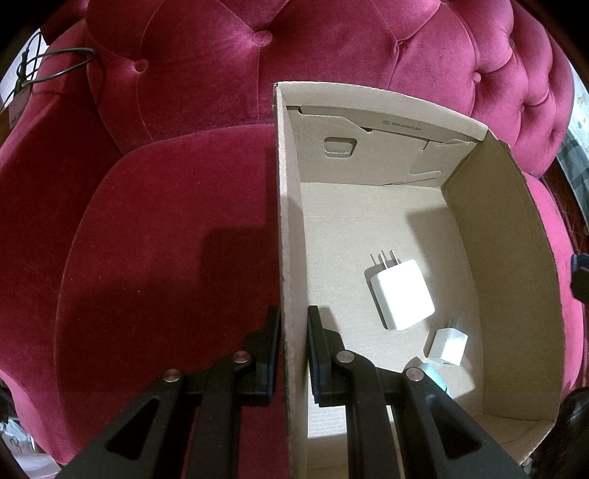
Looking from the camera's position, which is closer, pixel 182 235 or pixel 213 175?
pixel 182 235

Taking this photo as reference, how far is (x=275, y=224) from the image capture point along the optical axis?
0.722ft

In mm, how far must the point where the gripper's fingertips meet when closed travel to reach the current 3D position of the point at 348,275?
86

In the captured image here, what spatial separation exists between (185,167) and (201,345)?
0.722ft

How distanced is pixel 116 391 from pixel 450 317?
1.110 ft

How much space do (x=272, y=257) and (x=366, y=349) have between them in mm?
115

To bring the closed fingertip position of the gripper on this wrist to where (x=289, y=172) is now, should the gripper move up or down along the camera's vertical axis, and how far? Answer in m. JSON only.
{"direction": "up", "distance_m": 0.074}

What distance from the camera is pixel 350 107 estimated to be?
0.15m

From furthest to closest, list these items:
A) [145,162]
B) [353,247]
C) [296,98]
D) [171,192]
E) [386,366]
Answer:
[145,162] → [171,192] → [353,247] → [386,366] → [296,98]

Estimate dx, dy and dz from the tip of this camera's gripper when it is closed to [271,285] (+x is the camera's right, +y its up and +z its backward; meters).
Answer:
(-0.015, 0.007, -0.063)

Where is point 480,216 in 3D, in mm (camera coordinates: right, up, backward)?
(206, 40, -178)

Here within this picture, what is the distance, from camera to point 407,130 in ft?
0.53

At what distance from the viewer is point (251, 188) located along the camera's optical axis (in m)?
0.24

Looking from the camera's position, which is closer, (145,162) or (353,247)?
(353,247)

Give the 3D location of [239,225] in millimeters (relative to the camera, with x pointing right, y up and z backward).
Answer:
(-49, 28, -219)

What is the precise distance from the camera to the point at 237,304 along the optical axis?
0.610 ft

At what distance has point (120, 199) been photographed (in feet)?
0.79

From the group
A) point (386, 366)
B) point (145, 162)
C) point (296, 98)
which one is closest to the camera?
point (296, 98)

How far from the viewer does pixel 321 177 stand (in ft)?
0.74

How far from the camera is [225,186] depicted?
0.24 metres

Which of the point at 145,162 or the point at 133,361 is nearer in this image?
the point at 133,361

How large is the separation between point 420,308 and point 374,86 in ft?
0.96

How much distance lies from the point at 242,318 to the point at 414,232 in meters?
0.19

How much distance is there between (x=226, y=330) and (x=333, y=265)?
4.24 inches

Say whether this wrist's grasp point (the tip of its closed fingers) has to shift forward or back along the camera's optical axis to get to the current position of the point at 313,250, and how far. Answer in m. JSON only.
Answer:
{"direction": "forward", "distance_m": 0.074}

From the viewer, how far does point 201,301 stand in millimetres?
186

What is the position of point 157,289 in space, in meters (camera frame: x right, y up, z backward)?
(-0.127, -0.034, -0.190)
